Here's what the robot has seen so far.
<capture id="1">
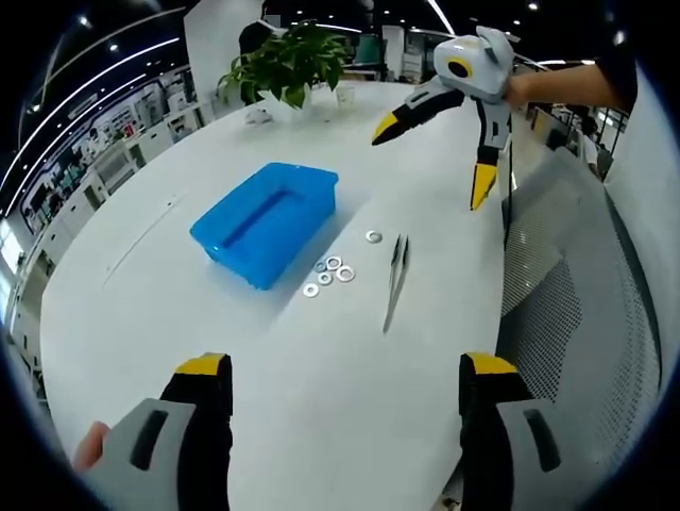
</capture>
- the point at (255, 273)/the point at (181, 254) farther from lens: point at (181, 254)
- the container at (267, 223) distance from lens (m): 0.293
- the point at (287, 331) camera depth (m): 0.199
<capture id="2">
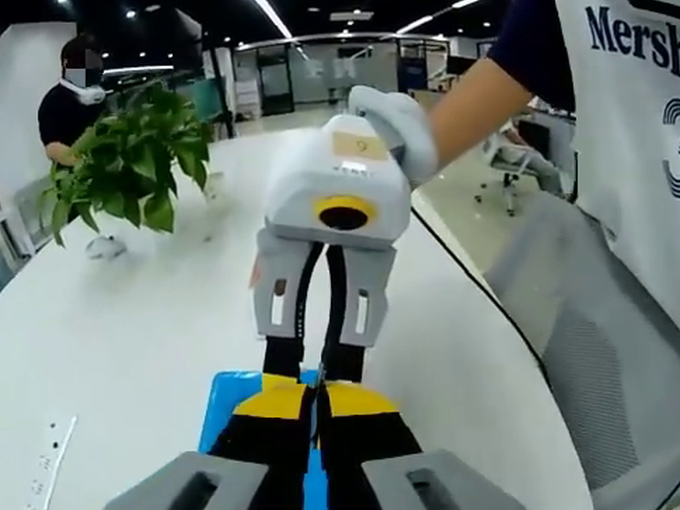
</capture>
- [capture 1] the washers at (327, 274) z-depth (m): 0.239
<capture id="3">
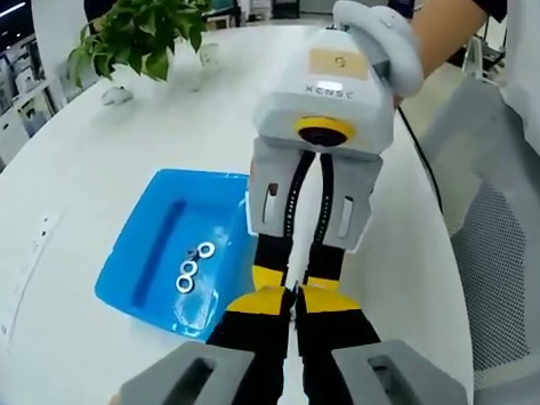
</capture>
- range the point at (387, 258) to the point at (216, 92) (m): 0.509
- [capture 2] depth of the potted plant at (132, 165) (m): 0.361
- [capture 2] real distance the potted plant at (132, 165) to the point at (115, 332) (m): 0.262
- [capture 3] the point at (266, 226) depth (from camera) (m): 0.156
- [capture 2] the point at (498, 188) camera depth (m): 2.657
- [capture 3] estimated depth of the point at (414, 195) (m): 0.281
